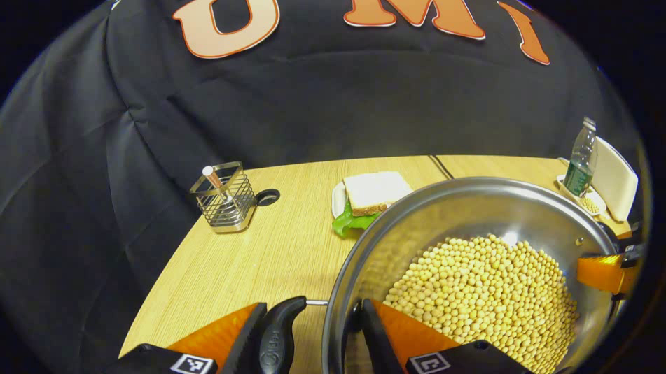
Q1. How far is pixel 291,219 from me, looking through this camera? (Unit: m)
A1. 0.408

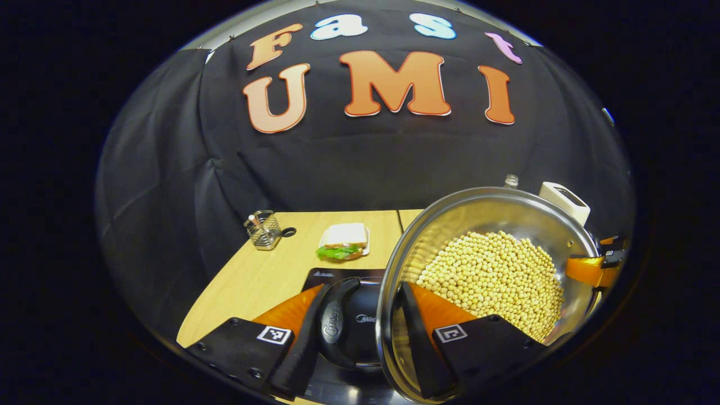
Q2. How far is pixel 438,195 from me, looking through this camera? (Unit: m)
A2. 0.611

